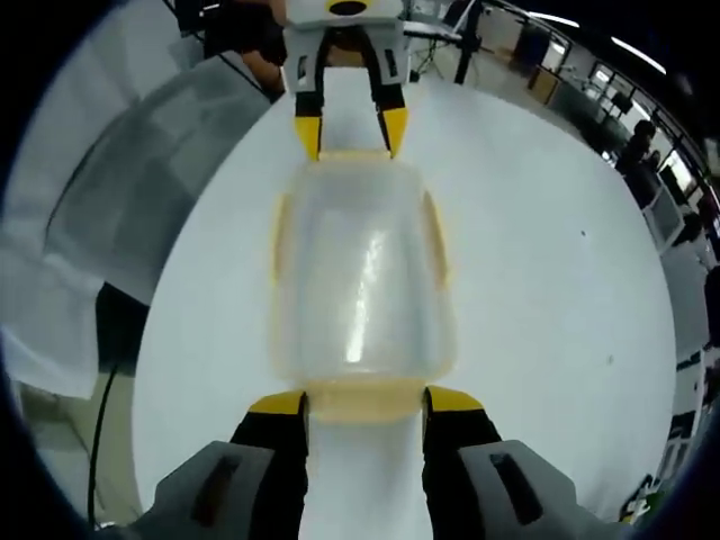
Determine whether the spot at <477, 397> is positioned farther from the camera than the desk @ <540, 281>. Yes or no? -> No
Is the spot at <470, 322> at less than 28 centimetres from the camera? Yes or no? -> Yes
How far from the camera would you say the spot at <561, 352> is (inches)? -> 7.4 inches
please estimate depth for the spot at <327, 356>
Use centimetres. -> 16.5 centimetres
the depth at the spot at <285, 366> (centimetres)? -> 18.0 centimetres
